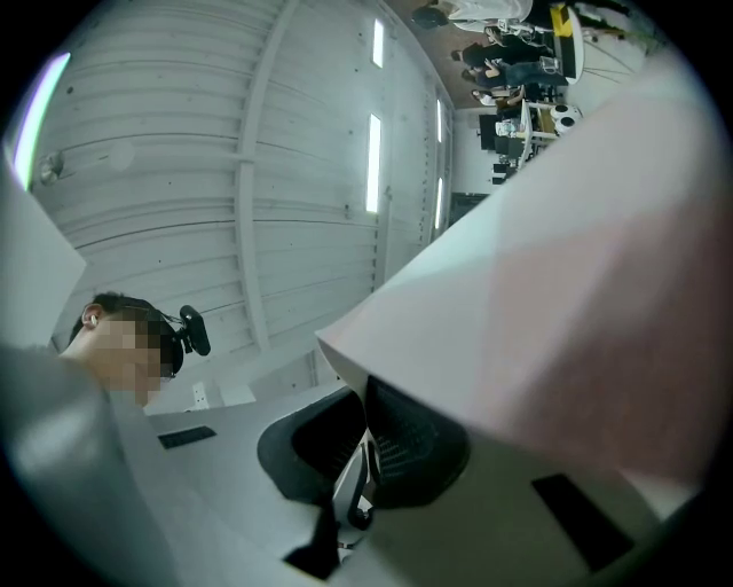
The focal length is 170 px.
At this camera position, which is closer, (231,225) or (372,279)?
(231,225)

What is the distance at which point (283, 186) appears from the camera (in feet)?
4.448

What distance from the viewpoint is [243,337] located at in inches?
53.87

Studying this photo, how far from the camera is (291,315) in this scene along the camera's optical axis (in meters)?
1.756

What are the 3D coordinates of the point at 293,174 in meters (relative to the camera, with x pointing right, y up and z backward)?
(-0.698, 1.130, -1.371)

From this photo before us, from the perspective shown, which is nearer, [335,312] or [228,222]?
[228,222]

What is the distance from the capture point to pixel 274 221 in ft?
4.594

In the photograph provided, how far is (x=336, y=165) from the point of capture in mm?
1555

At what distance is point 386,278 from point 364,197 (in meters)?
1.121

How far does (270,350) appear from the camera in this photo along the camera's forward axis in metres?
1.571

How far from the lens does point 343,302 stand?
7.196 feet

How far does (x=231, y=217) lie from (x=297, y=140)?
963 millimetres

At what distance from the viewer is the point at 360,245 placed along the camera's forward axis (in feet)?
6.792

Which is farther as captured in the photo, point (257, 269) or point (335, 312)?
point (335, 312)

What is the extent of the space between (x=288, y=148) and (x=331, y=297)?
165.0 cm

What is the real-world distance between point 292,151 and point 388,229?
141.6 cm

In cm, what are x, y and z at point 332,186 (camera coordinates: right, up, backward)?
(-36.7, 113.6, -162.5)

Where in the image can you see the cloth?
(573, 288)
